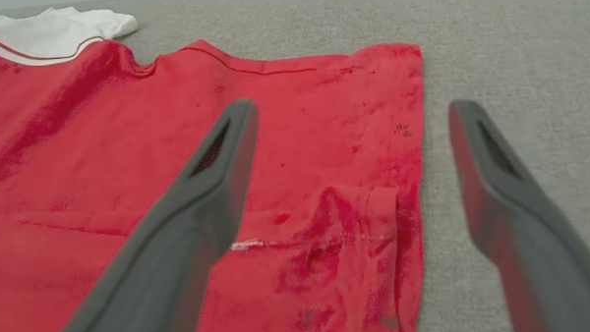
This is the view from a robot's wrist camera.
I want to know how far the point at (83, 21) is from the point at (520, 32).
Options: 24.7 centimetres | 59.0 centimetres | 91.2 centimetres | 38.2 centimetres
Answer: 38.2 centimetres
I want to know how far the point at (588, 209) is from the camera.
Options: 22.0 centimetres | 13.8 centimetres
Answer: 22.0 centimetres
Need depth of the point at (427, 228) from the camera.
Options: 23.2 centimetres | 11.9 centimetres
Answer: 23.2 centimetres
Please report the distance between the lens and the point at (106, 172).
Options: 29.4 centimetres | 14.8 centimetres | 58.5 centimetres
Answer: 29.4 centimetres
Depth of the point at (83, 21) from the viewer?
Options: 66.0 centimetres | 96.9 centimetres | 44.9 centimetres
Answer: 44.9 centimetres
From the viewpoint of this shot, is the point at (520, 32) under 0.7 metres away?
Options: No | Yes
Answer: Yes
